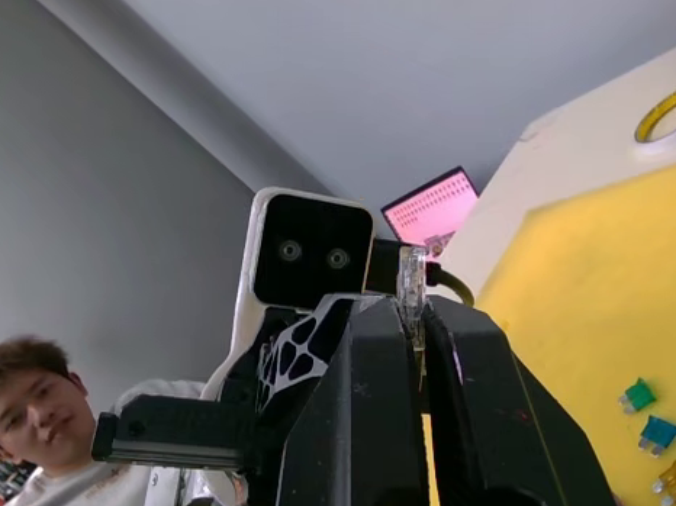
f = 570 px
- Estimate the distance that separates pixel (309, 351) and pixel (398, 322).
(a) 0.037 meters (b) 0.064 meters
- (b)
- Guess how far pixel (409, 376) is from the lens.
(a) 0.111 meters (b) 0.174 meters (c) 0.071 meters (d) 0.274 meters
- (c)
- How far is pixel (238, 440) away from pixel (409, 376)?
(a) 0.038 meters (b) 0.024 meters (c) 0.061 meters (d) 0.099 meters
- (d)
- How far are pixel (670, 411) and pixel (528, 341) from each other?
(a) 0.458 meters (b) 0.163 meters (c) 0.767 meters (d) 0.273 meters
- (b)
- Give me the depth of pixel (398, 322).
(a) 0.083 meters (b) 0.144 meters (c) 0.439 meters (d) 0.252 meters
- (a)
- what depth is pixel (238, 440) at
(a) 0.156 meters (b) 0.076 meters
- (a)
